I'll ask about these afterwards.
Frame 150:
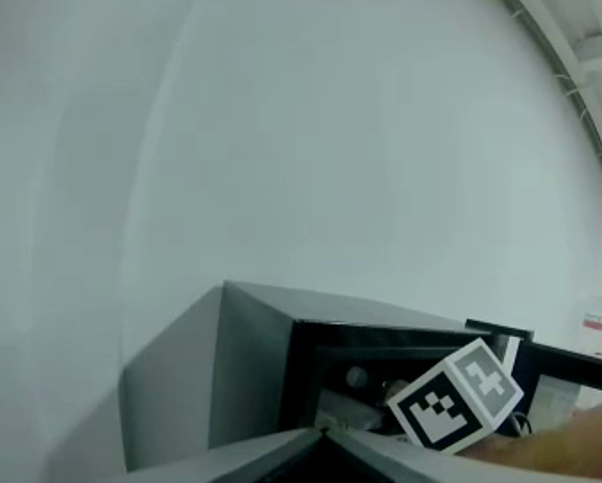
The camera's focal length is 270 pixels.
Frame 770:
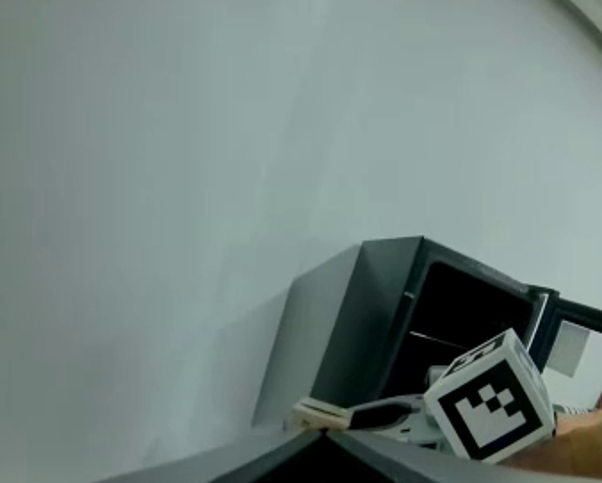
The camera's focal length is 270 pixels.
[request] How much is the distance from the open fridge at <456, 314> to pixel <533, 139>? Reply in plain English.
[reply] Roughly 899mm.
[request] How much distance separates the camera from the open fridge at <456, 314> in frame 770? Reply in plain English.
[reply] Approximately 519mm.
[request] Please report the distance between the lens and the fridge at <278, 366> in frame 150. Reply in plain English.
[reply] 202mm or so.
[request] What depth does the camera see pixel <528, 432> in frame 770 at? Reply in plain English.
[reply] That's 106mm.
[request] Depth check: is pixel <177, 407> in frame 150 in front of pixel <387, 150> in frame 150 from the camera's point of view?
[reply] yes
